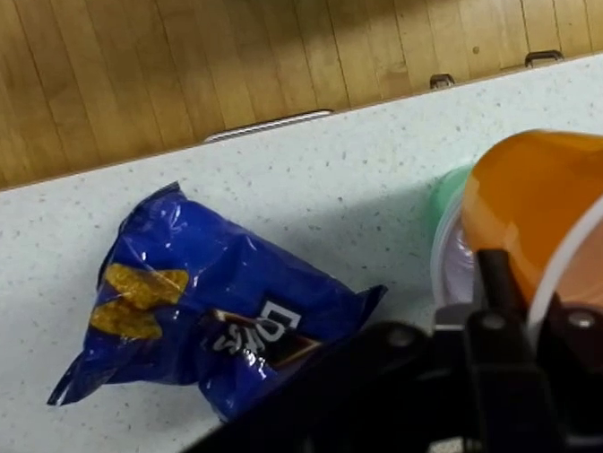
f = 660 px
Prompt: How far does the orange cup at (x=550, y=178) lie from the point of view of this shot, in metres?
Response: 0.17 metres

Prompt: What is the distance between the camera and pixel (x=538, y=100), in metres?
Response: 0.36 metres

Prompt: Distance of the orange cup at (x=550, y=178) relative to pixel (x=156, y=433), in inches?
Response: 12 inches

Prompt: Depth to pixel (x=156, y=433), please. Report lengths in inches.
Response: 16 inches

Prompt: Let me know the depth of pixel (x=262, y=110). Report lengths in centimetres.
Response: 124 centimetres

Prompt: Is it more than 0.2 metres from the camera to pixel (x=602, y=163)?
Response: no

